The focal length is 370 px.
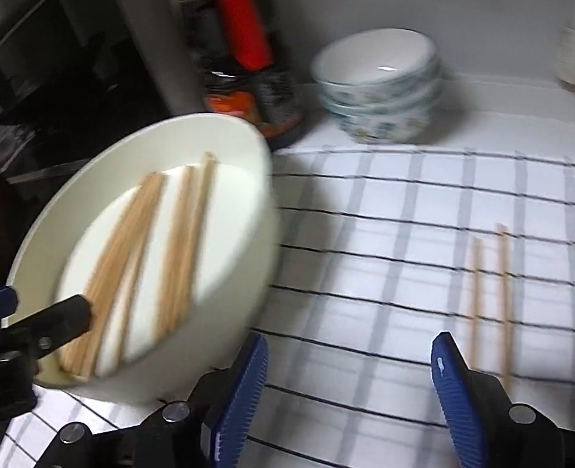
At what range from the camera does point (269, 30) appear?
0.333 metres

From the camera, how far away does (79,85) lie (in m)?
0.448

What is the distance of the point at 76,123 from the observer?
0.519 meters

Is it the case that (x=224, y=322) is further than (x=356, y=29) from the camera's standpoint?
No

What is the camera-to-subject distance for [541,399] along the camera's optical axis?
0.170 m

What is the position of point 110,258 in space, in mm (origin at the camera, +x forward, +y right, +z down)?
(338, -179, 21)

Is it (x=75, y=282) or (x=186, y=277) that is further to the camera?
(x=75, y=282)

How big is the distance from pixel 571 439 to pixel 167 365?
0.207m

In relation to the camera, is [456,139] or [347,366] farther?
[456,139]

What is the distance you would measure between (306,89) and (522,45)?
0.857 feet

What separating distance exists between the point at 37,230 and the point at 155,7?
0.298 metres

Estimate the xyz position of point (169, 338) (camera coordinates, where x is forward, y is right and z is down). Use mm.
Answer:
(192, -67, 56)

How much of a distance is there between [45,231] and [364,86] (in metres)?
0.361

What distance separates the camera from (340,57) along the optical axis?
1.114ft

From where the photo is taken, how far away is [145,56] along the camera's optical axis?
0.388 metres

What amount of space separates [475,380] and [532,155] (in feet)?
0.892

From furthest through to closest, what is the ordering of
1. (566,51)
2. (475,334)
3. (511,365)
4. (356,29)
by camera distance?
1. (356,29)
2. (566,51)
3. (475,334)
4. (511,365)

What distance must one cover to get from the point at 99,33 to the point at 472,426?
50.7cm

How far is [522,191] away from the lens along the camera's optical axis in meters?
0.262

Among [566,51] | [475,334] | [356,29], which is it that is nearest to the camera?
[475,334]

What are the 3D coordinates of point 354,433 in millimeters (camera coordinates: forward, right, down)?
(200, 37, 123)

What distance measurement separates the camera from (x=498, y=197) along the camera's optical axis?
268mm

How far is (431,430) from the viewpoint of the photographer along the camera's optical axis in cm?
18.5
